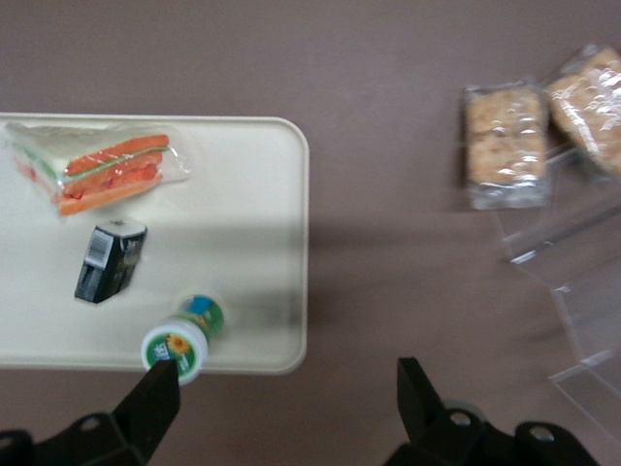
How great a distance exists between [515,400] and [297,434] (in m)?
0.252

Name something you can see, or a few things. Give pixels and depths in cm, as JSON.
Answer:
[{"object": "tray", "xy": [243, 193], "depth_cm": 37.8}]

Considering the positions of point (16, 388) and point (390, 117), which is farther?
point (16, 388)

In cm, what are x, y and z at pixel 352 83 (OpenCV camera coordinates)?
(3.6, -14.5, 35.9)

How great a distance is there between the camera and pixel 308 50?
35.4cm

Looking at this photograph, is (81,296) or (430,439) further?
(81,296)

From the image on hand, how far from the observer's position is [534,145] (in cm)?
32.5

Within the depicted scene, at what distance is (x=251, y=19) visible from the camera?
0.350m

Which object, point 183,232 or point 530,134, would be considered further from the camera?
point 183,232

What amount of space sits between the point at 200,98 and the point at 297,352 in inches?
11.10

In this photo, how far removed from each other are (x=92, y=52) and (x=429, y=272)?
0.399 meters

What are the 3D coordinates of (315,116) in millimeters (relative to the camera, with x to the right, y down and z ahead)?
(1, -114, 365)

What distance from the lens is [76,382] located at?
0.422m

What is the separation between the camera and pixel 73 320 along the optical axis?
40.7 cm

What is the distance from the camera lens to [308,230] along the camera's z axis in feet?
1.268

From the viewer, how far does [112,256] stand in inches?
13.36

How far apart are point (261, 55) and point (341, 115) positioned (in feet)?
0.309

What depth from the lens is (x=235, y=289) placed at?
0.398 metres
